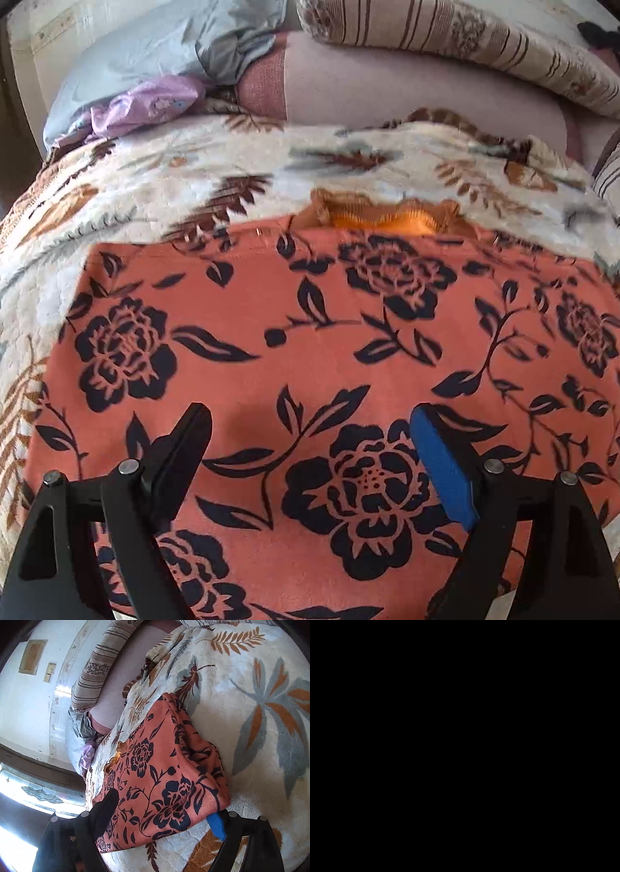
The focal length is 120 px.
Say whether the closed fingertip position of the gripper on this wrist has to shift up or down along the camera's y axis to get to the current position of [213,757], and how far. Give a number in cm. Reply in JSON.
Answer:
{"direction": "up", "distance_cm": 3.5}

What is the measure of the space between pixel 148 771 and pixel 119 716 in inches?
20.94

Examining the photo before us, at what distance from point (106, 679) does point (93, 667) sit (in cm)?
12.3

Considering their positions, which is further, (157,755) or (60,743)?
(60,743)

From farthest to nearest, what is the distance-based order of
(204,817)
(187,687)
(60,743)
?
(60,743) → (187,687) → (204,817)

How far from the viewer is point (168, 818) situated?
115mm

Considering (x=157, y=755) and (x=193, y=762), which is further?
(x=157, y=755)

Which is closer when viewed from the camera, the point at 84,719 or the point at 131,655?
the point at 131,655

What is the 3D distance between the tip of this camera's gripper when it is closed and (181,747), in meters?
0.053

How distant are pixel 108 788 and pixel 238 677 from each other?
0.398 meters

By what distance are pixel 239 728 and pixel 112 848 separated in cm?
33.9

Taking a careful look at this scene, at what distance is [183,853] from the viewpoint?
11.0cm

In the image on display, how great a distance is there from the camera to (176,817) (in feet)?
0.352

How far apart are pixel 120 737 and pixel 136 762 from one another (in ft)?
0.771

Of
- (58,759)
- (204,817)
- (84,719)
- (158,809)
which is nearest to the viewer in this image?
(204,817)

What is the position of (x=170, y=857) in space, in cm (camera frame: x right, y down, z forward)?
(1.8, 13.9, 12.0)

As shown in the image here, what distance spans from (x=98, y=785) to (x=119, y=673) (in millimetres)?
568

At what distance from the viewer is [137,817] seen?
0.561 ft

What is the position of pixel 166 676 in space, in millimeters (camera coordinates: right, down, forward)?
(28, -227, 289)

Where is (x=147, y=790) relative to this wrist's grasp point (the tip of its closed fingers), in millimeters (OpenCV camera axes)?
(-16, 14, 45)

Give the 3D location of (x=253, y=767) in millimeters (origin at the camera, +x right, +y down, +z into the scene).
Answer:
(89, 10, 84)

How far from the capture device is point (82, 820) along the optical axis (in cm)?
6.5

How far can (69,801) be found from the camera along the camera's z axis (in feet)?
3.250

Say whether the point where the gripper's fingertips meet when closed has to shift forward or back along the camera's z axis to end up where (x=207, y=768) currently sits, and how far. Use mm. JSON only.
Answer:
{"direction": "back", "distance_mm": 21}

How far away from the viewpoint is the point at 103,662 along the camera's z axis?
0.362 meters

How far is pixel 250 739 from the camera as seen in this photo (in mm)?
92

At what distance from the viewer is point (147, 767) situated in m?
0.189
